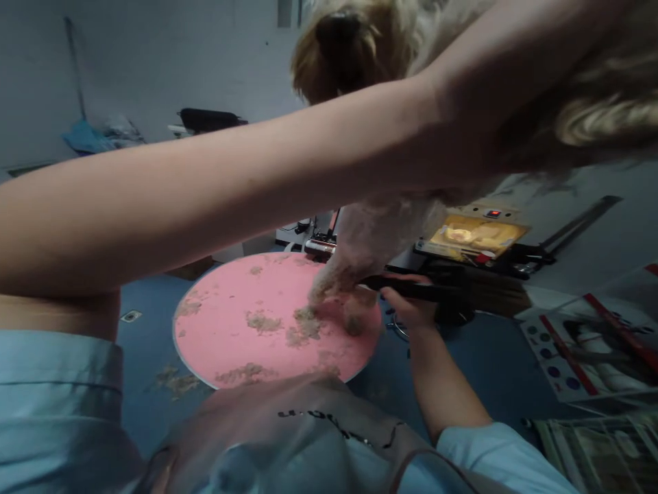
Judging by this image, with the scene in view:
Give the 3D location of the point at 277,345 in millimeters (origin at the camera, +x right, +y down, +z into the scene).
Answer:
(-157, 398, 630)

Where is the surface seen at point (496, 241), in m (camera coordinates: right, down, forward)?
(0.979, -0.041, 1.372)

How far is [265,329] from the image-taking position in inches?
26.05

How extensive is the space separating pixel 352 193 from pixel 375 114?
3.8cm

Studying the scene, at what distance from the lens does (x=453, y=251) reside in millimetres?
1341

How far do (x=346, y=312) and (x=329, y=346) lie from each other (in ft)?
0.474

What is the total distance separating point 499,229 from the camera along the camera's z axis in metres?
1.343

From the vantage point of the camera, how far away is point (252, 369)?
1.830ft

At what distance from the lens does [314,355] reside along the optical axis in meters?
0.628

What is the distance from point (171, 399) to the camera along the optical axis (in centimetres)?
103.9

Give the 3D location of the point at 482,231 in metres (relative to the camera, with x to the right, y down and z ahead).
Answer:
(0.911, -0.124, 1.388)

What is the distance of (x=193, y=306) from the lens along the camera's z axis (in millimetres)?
704

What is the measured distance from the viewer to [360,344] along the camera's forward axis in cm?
67.9

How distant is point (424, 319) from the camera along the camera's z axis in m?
0.351
